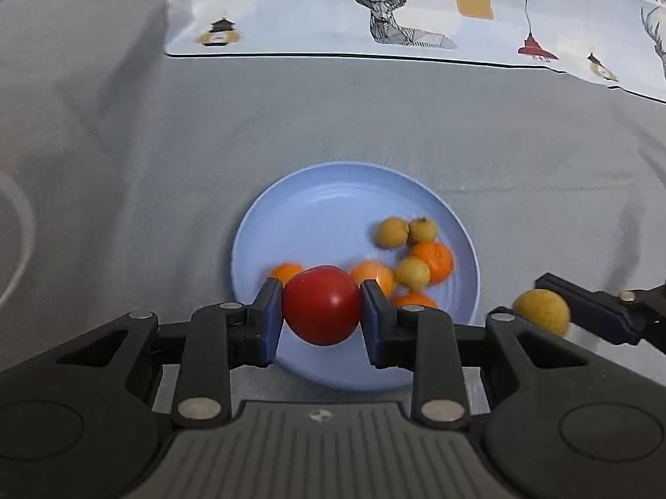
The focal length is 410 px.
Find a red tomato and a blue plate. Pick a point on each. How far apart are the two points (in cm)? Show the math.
Red tomato: at (322, 299), depth ~ 13.1 cm
Blue plate: at (322, 214), depth ~ 35.2 cm
Difference in the image plane ~ 1.4 cm
Depth difference = 35.2 - 13.1 = 22.1 cm
Straight-line distance = sqrt(difference in the image plane**2 + depth difference**2) = sqrt(1.4**2 + 22.1**2) = 22.1 cm
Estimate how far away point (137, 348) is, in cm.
7.6
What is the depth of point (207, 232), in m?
0.338
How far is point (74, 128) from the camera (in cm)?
26.6
